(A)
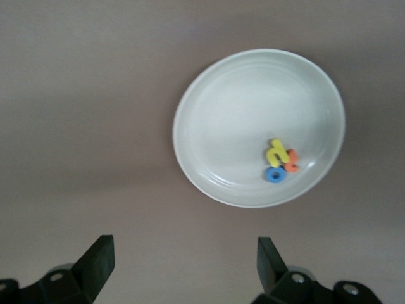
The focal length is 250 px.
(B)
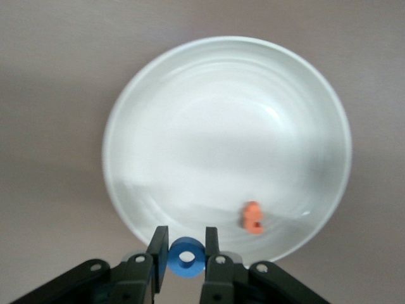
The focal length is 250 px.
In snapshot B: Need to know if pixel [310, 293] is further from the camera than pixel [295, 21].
No

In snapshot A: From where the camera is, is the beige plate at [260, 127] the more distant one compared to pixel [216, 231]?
No

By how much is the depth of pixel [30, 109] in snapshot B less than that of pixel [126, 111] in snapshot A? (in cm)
9.5 cm

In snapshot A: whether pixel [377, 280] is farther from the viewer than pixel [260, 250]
Yes

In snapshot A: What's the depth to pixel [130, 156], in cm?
Roughly 33.4 cm

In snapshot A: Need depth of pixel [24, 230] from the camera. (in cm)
Roughly 40.2 cm

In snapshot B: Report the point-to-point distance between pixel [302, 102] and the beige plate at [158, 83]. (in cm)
Roughly 11.7 cm

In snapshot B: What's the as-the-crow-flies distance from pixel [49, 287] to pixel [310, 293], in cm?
Roughly 10.4 cm

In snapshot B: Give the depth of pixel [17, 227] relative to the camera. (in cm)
Roughly 24.3 cm

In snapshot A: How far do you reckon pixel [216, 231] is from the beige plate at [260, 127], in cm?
Roughly 18.0 cm

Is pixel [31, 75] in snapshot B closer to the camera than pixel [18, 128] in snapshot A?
Yes

